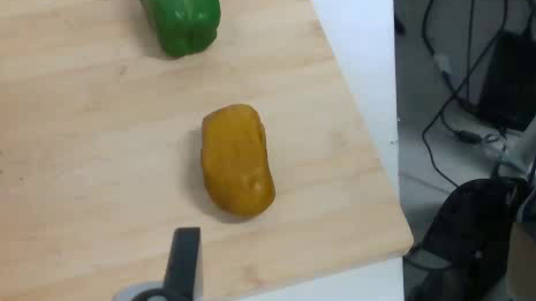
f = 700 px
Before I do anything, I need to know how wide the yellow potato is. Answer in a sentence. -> To grasp the yellow potato, the gripper must open about 4.9 centimeters.
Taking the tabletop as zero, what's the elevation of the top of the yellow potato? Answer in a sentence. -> Measured up from the tabletop, the highest point of the yellow potato is at 5.7 centimeters.
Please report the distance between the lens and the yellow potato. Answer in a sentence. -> The estimated depth of the yellow potato from the camera is 52.2 centimeters.
